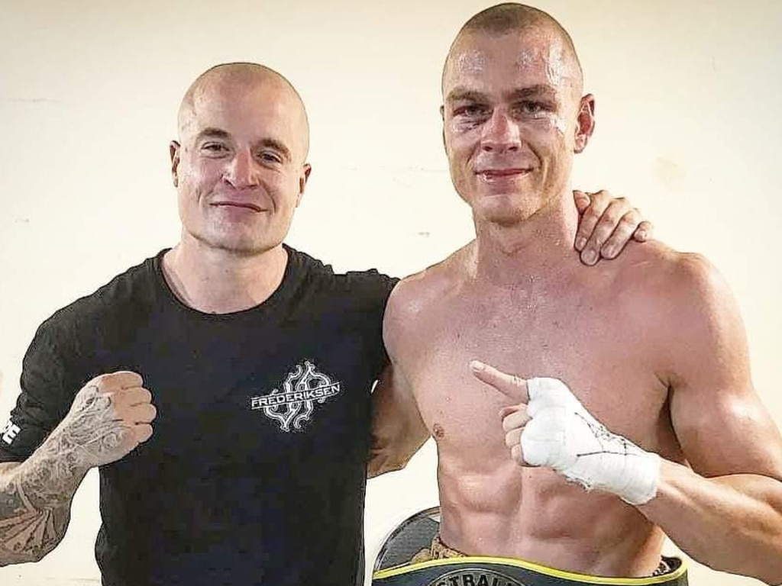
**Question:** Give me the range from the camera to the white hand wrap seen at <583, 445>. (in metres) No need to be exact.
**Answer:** Maybe 1.65 metres.

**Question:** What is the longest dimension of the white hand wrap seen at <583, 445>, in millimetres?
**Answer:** It comes to about 170 millimetres.

